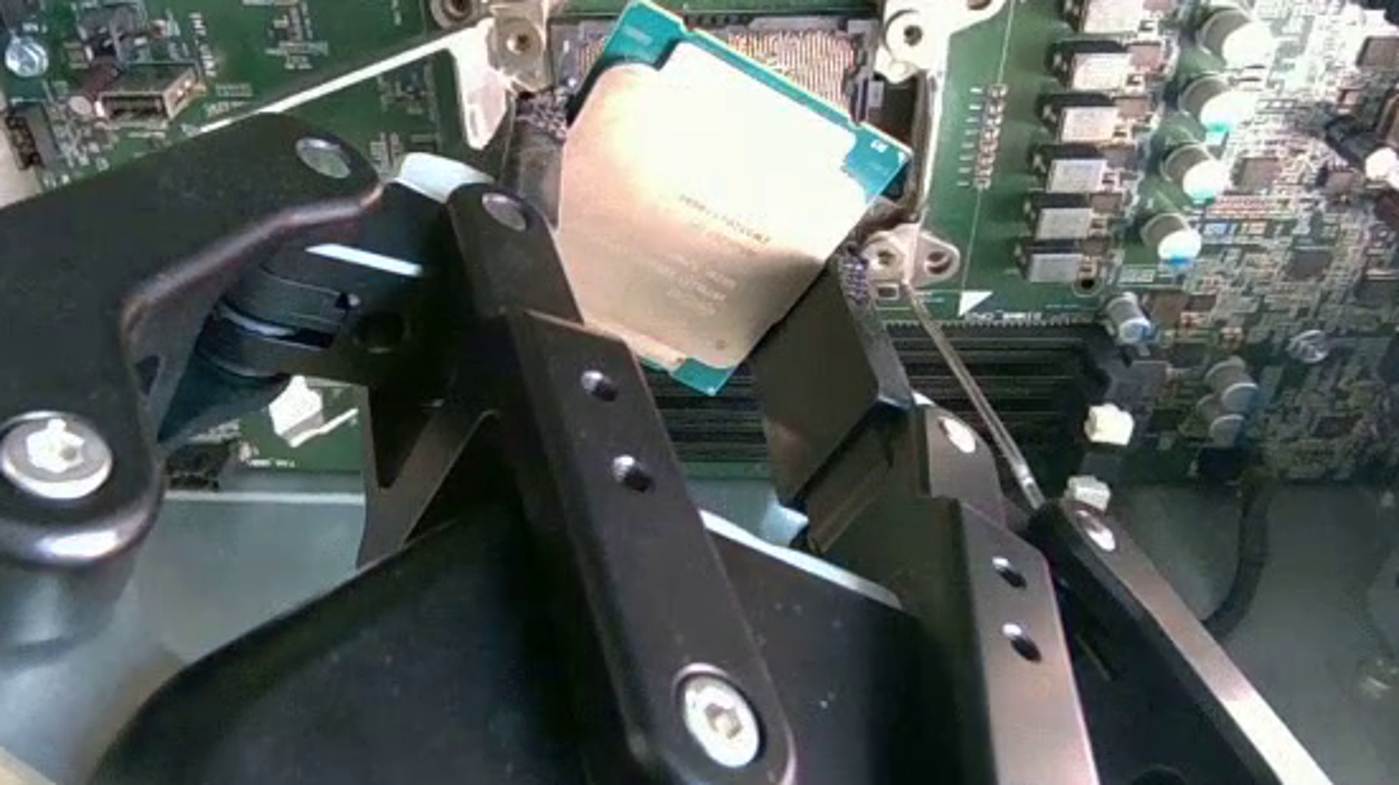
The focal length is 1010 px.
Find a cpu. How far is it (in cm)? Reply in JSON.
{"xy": [719, 194], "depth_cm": 14.3}
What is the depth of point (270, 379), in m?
0.10
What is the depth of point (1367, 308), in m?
0.21
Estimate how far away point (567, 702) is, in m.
0.07
